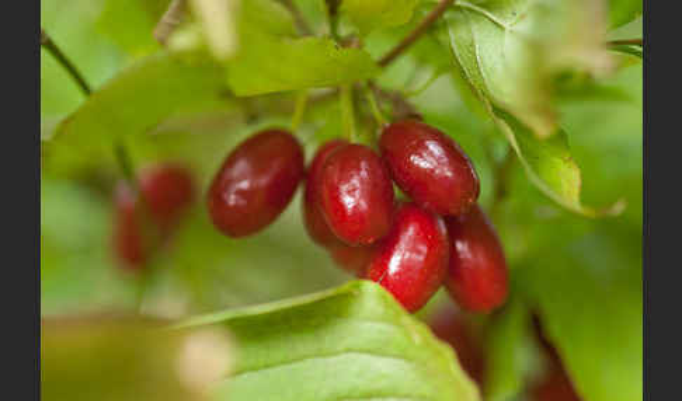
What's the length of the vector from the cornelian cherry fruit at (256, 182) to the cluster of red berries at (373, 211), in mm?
About 21 millimeters, straight-line.
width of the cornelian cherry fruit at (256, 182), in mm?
Around 11 millimeters across.
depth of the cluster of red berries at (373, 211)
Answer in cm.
16.3 centimeters or so.
